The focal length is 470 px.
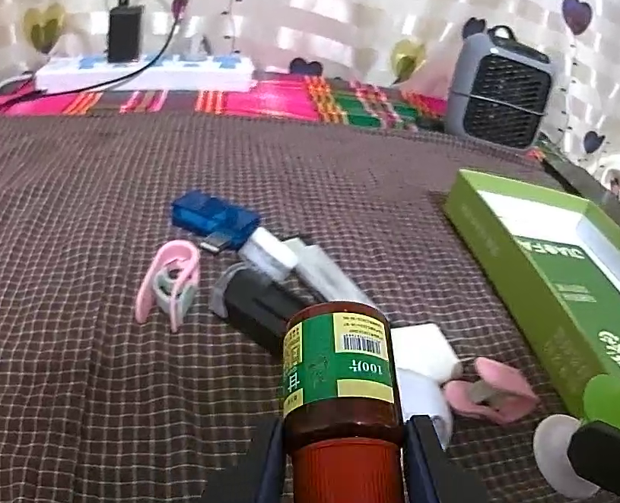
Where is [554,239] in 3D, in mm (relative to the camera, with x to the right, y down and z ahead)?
(200, -14, 350)

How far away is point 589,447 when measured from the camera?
106 mm

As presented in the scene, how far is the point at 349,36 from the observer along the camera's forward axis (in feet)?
1.908

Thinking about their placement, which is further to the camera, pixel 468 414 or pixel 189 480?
pixel 468 414

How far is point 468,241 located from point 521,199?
0.266 ft

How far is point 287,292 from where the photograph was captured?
0.211 metres

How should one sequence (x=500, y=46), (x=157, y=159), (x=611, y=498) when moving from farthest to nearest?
(x=500, y=46) → (x=157, y=159) → (x=611, y=498)

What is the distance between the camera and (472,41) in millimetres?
442

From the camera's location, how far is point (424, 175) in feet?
1.306

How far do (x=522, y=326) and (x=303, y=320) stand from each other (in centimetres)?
17.2

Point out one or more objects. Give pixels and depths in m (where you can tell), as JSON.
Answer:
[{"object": "open green box", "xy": [555, 287]}, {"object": "brown bottle", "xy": [342, 378], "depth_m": 0.109}]

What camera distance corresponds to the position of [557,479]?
0.410ft

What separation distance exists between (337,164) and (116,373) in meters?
0.257

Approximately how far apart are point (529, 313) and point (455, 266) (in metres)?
0.063

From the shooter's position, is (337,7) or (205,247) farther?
(337,7)

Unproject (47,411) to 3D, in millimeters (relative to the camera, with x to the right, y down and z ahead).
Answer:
(-106, 60, 158)

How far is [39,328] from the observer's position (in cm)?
19.2

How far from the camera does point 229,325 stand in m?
0.216
